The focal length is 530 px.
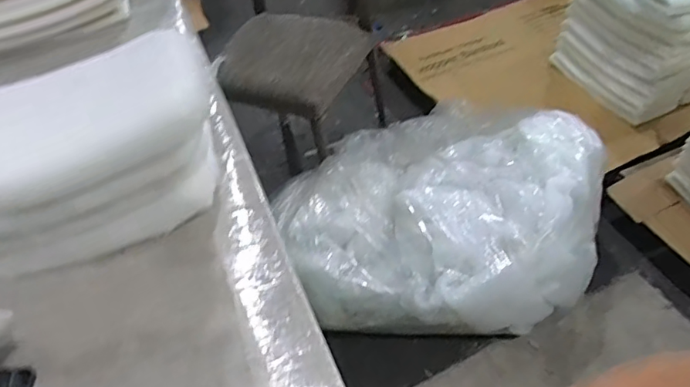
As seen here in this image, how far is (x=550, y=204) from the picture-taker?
4.255ft

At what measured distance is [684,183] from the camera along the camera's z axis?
5.165 feet

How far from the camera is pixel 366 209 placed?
4.828 feet

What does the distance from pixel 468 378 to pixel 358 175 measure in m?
0.633

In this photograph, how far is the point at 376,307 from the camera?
137.7 centimetres

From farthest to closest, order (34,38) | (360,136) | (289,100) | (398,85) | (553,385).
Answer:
(398,85) > (360,136) > (289,100) > (553,385) > (34,38)

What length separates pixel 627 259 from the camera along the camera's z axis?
1.569 m

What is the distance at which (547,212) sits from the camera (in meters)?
1.297

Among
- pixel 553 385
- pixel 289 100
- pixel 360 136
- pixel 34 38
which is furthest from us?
pixel 360 136

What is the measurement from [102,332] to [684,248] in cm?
152.4

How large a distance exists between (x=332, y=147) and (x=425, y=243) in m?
0.545

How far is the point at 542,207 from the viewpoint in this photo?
4.272ft

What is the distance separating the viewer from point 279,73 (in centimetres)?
151.5

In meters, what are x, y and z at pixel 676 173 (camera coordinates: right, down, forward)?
(0.991, -0.059, 1.585)

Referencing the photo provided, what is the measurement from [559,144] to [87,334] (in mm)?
1187

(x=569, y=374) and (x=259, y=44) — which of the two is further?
(x=259, y=44)

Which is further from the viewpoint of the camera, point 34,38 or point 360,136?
point 360,136

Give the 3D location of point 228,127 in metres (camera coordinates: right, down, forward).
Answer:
(-0.224, -0.128, 1.025)

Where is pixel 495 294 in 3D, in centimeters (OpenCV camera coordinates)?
(36.9, 24.6, 129.6)

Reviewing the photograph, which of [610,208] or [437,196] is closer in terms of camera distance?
[437,196]

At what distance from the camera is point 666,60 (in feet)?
5.503

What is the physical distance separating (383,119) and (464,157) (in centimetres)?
57.2

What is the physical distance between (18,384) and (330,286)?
0.793m
